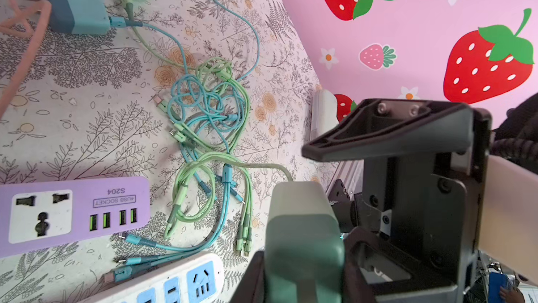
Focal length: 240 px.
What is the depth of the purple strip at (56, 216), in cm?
18.7
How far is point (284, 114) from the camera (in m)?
0.531
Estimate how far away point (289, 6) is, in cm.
72.3
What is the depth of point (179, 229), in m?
0.302
